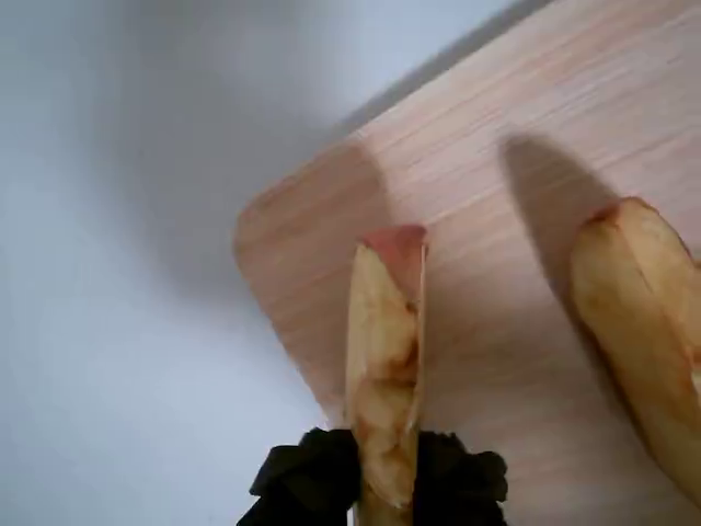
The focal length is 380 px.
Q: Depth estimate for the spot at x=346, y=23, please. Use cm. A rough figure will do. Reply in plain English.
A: The spot at x=346, y=23 is at a depth of 11 cm.
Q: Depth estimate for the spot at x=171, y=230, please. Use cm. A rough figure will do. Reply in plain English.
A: The spot at x=171, y=230 is at a depth of 14 cm.
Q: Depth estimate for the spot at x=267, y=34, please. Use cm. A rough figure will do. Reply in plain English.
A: The spot at x=267, y=34 is at a depth of 11 cm.
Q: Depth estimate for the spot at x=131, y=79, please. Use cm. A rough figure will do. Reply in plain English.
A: The spot at x=131, y=79 is at a depth of 13 cm.
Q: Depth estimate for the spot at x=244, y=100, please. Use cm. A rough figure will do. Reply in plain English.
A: The spot at x=244, y=100 is at a depth of 12 cm.
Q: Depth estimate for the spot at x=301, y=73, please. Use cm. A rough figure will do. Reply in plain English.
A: The spot at x=301, y=73 is at a depth of 11 cm.
